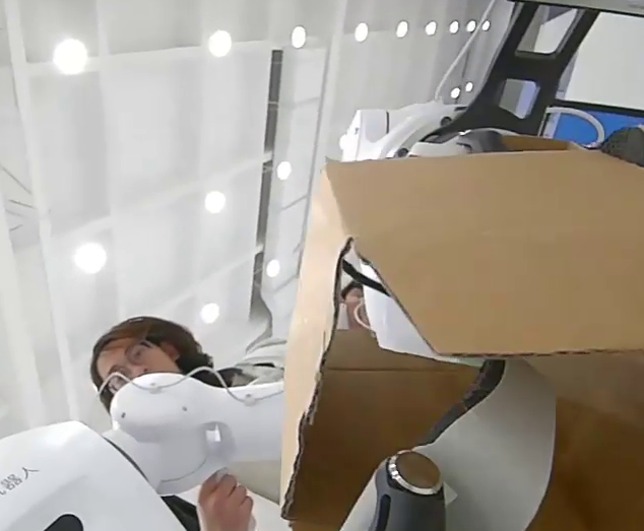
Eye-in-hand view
Is point <287, 133> farther from the camera than point <23, 513>, or is it the other way around?
A: point <287, 133>
B: point <23, 513>
=> A
How far away from the viewer does point <68, 481> sit?
A: 0.20 m
B: 0.07 m
C: 0.12 m
D: 0.33 m
=> D
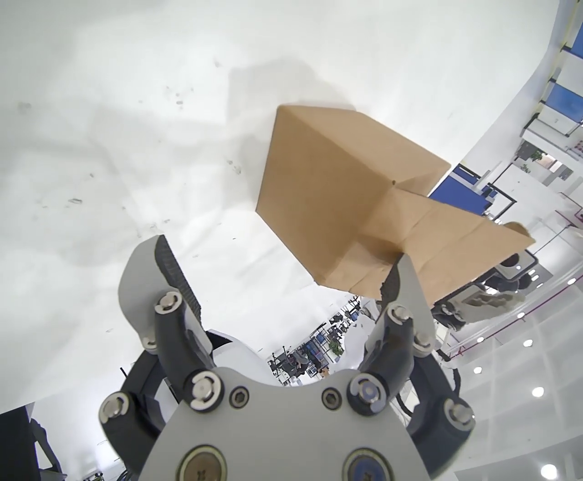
Is point <343, 262> farther from the camera than point <74, 134>, or is it the other way around?
A: point <343, 262>
B: point <74, 134>
=> A
How far away from the viewer does point <201, 231> sit?
A: 0.16 m
B: 0.24 m
=> A
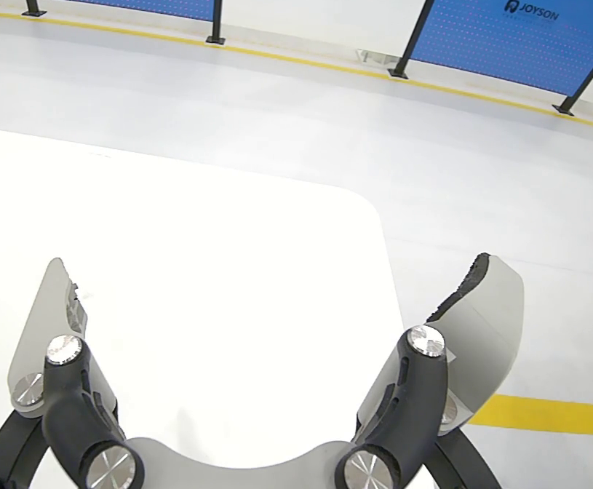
Is point <495, 444> farther from the camera than point <246, 20>, or is it the other way around?
A: point <495, 444>
B: point <246, 20>
=> B
How far away from the viewer does point <273, 75> sit?
A: 1.17 m
B: 2.34 m
=> B
